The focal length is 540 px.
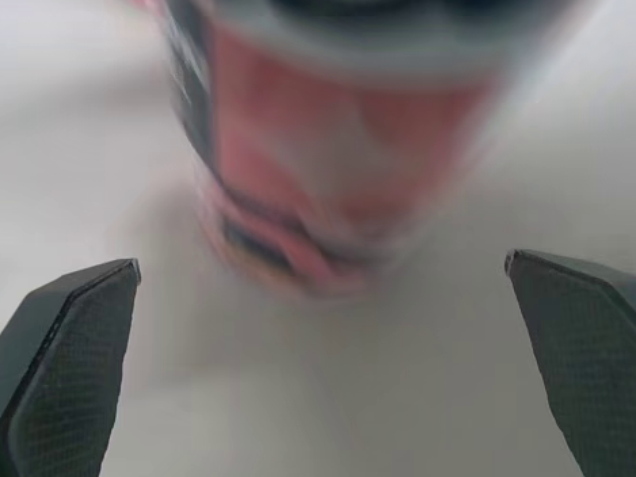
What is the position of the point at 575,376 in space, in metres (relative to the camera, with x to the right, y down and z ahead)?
(0.039, 0.021, 0.084)

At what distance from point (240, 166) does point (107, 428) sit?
0.162 feet

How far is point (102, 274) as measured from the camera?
86 millimetres

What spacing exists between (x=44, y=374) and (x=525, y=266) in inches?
3.32

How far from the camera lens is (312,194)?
0.319ft

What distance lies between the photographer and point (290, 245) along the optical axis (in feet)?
0.388

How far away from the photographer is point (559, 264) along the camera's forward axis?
3.69 inches

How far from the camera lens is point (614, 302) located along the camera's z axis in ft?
0.247

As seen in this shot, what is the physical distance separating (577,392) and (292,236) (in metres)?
0.060

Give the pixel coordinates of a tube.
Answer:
(346,132)

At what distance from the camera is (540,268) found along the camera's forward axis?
0.099 metres

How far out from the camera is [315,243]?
0.116m

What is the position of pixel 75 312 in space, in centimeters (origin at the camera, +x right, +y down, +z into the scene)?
(-3.3, 1.0, 6.9)

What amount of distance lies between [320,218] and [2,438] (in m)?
0.067

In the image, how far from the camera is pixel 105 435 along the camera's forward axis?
7.8cm
